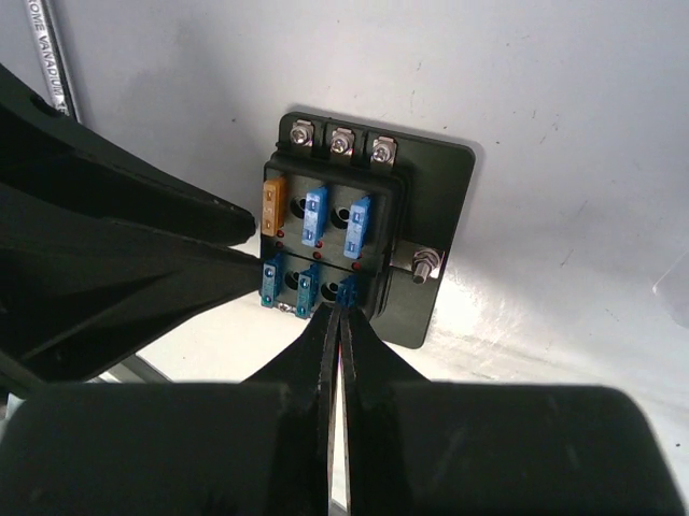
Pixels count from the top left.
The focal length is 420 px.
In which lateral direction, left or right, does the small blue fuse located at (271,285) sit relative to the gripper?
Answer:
Easy: left.
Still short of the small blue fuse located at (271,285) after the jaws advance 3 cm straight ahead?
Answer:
no
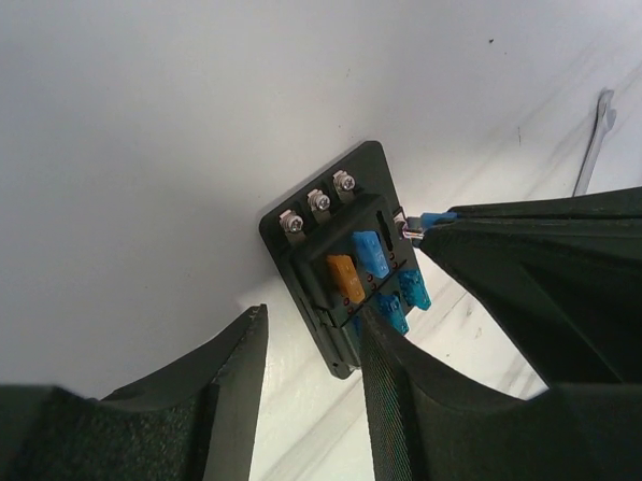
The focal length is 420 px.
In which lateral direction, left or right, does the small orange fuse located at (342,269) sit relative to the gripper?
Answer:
Easy: right.
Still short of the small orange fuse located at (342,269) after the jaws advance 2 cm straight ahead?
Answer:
no
